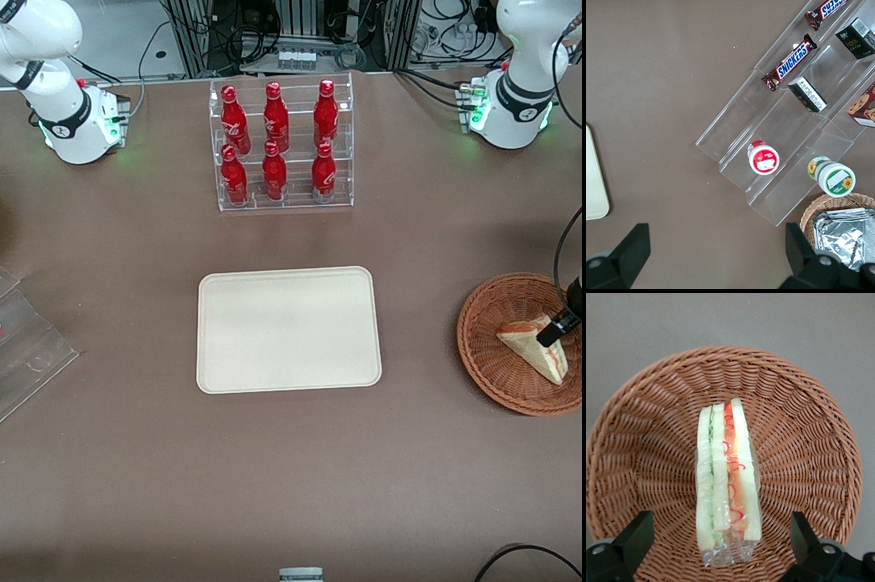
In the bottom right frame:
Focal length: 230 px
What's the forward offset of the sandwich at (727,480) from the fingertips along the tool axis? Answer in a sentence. In the pointing direction, the distance still to close between the jaws and the sandwich at (727,480) is 1.0 inches.
